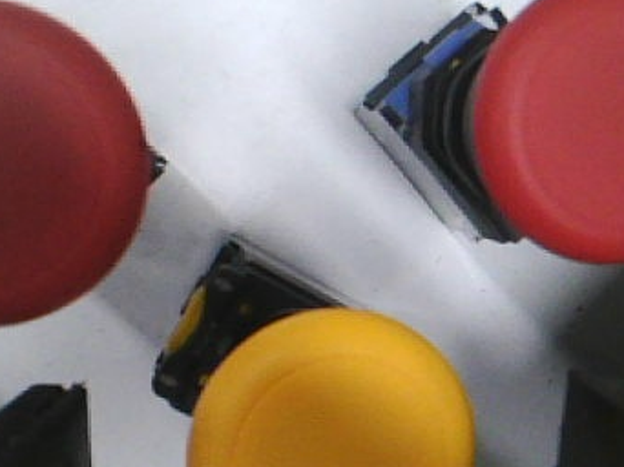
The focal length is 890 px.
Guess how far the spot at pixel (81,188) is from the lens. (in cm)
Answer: 10 centimeters
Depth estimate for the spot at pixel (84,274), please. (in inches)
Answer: 4 inches
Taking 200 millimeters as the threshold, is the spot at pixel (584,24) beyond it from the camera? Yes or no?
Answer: no
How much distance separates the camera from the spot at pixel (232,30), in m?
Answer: 0.18 meters
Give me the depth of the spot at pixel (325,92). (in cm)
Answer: 18 centimeters
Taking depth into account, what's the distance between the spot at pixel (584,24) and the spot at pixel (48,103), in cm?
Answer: 7 centimeters
